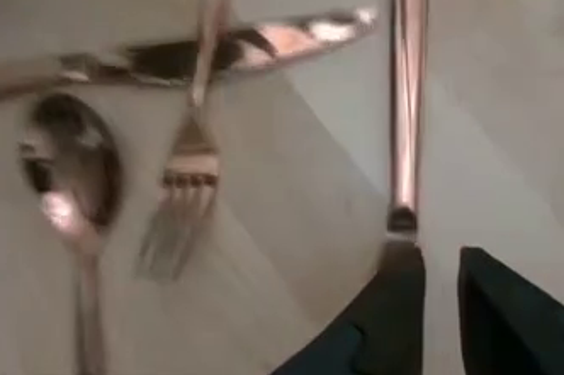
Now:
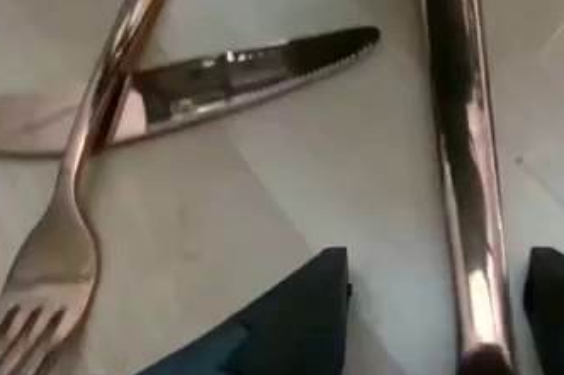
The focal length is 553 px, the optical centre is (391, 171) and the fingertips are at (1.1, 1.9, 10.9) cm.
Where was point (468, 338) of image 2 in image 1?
[396, 194]
